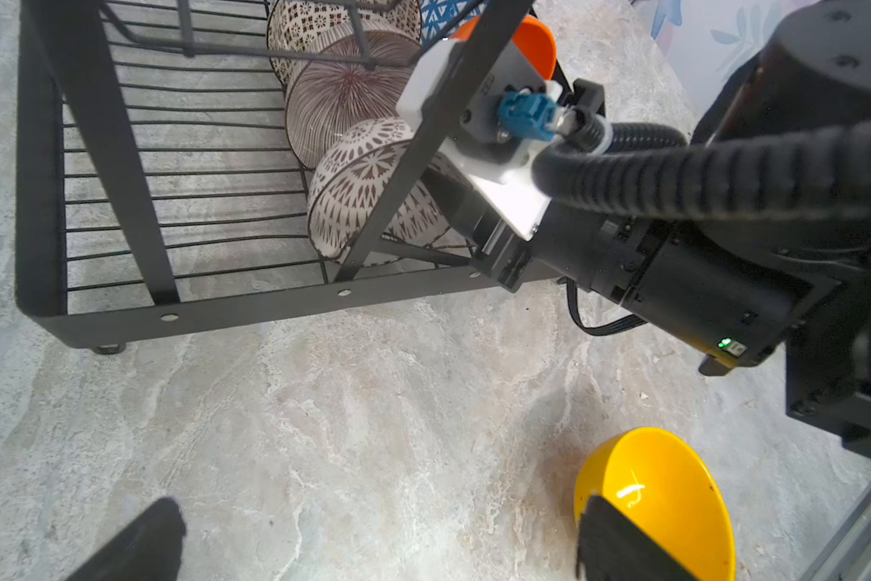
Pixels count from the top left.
Relative to the yellow bowl @ (661, 491), is the camera's pointing error a leftward one?
=> yes
Of two statements, 'the yellow bowl @ (661, 491) is left of the centre' and 'the yellow bowl @ (661, 491) is right of the centre', which is true, the second or the first?
=> the second
